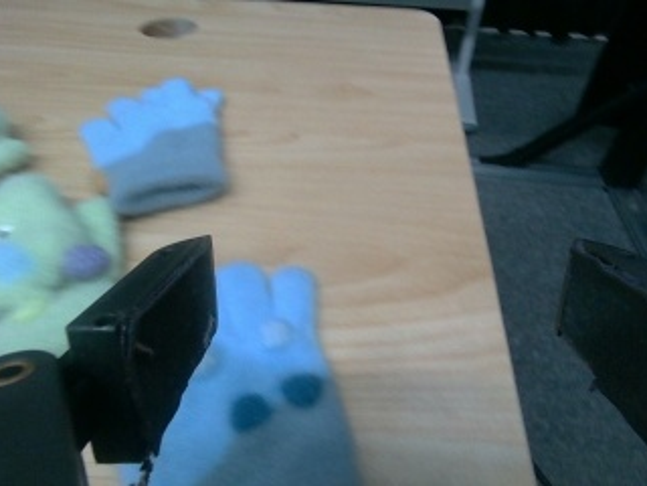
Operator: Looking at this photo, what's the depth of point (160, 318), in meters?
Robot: I'd say 0.073 m.
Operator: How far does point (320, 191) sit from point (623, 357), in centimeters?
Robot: It's about 18.5 cm.
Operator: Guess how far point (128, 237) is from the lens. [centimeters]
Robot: 21.7 cm, roughly.
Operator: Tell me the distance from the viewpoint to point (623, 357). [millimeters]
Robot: It's roughly 72 mm from the lens.
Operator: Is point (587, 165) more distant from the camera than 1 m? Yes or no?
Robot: yes
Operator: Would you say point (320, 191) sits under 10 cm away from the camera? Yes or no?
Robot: no
